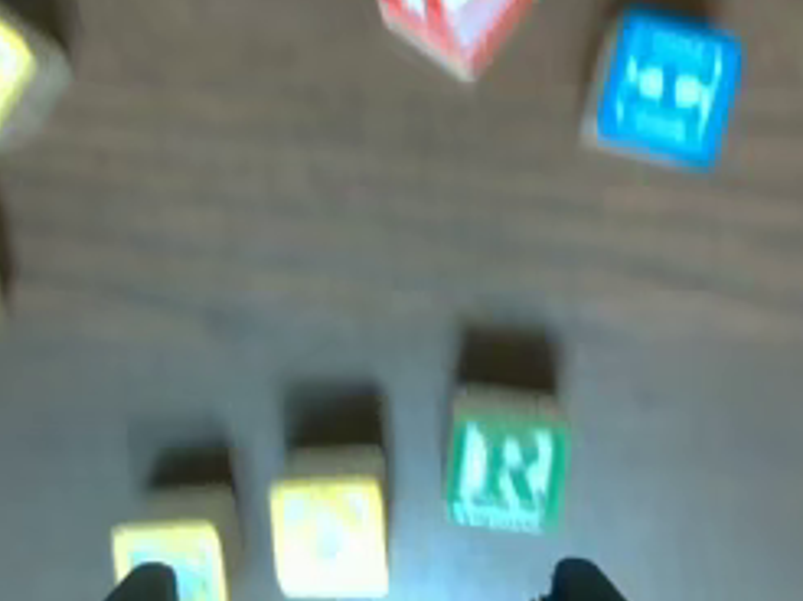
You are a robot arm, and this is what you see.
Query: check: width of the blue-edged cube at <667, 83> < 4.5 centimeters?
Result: yes
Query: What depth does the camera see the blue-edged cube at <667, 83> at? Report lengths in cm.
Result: Around 26.4 centimeters.
